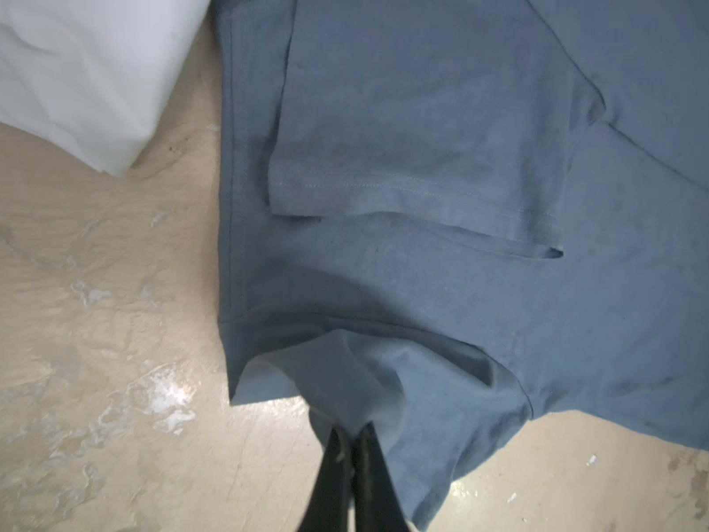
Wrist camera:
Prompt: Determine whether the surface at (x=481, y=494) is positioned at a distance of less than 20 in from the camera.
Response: yes

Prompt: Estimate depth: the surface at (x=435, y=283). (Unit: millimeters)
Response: It's about 191 mm away.

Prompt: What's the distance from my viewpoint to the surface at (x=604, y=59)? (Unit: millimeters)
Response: The camera is 221 mm from the surface at (x=604, y=59).

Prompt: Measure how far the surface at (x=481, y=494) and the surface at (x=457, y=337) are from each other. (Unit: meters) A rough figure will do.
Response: 0.12 m

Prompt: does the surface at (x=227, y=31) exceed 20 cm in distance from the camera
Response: no

